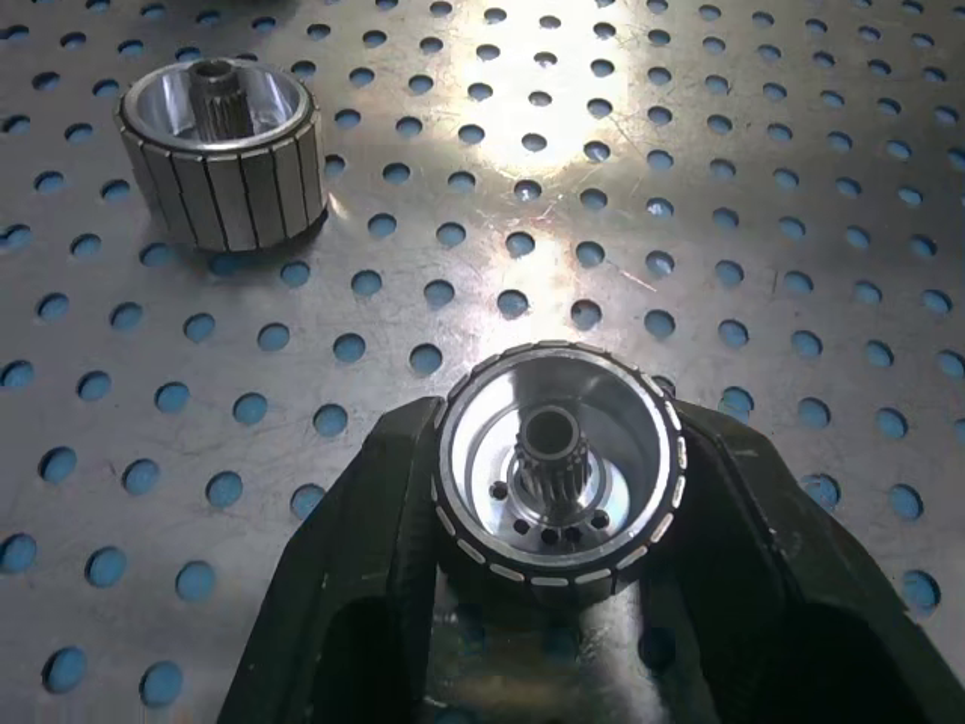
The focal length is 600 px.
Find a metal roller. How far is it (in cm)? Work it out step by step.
Position in the image: (219, 134)
Edges: (209, 59), (236, 251)
Size in the image = sqrt((236 - 209)^2 + (251 - 59)^2) = 194 px
Real size ≈ 3.6 cm
Depth = focal length * real size / size in the image = 600 * 3.6 / 194 = 11.1 cm
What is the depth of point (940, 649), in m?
0.09
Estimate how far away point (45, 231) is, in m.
0.12
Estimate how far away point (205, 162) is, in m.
0.10
